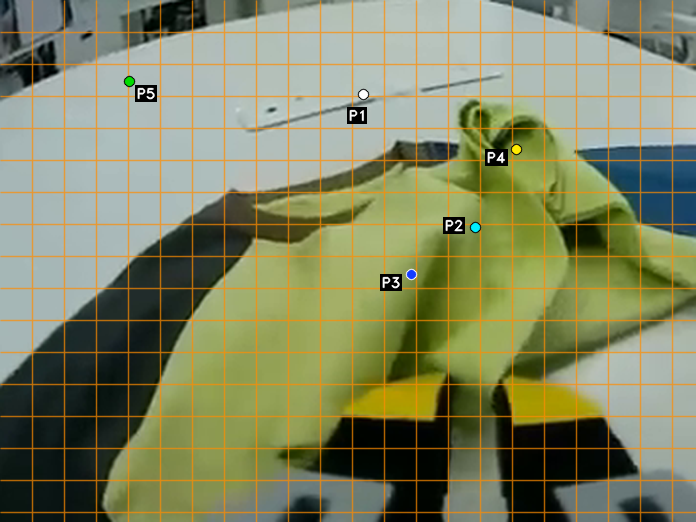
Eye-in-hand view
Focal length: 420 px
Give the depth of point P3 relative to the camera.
6.0 inches
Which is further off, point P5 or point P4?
point P5
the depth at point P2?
6.5 inches
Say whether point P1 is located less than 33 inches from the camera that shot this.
yes
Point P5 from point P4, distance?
22.8 inches
